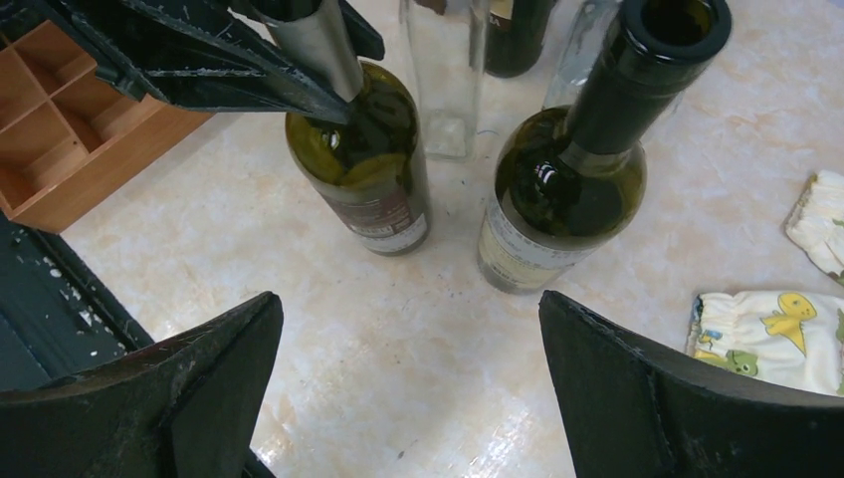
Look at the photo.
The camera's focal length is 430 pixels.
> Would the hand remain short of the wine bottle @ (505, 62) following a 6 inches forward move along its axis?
Yes
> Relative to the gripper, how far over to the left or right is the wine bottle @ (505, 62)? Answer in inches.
About 3.3 inches to the right, I think.
